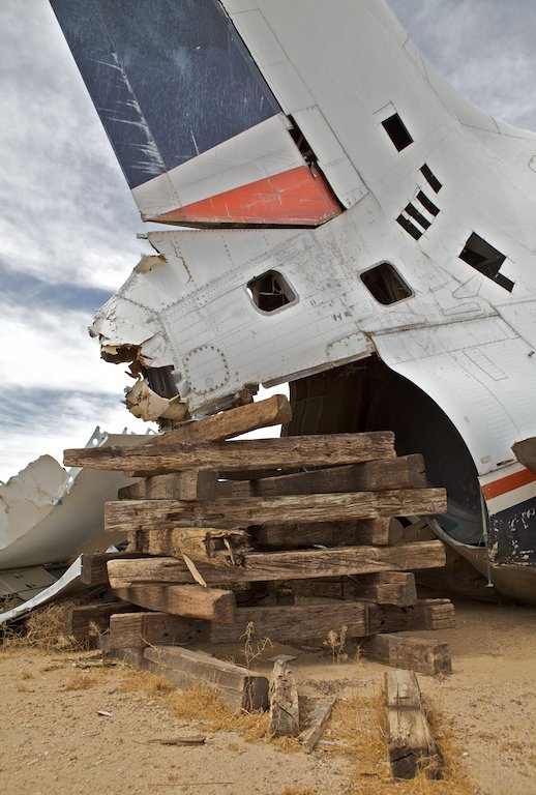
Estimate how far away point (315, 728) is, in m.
4.410
